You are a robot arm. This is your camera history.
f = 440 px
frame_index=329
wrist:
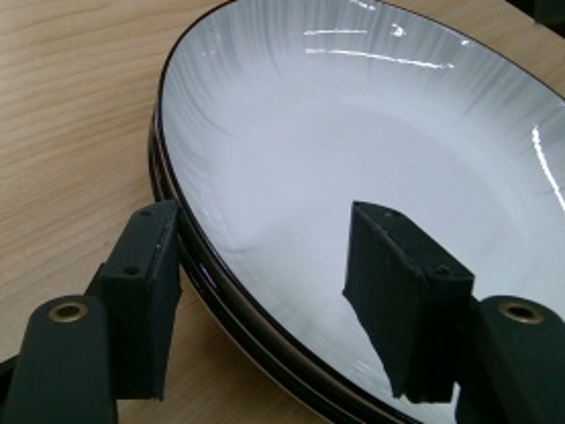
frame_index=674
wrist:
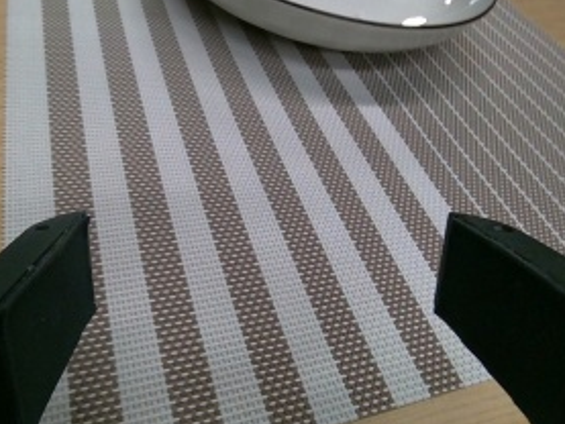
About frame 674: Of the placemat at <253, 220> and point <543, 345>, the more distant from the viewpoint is the placemat at <253, 220>.
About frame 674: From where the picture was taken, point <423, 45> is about 21.0 centimeters away.
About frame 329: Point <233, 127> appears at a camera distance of 15.9 centimeters.
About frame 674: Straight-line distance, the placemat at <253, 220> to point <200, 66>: 8.3 centimeters.
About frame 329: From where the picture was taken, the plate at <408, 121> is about 21.1 centimeters away.
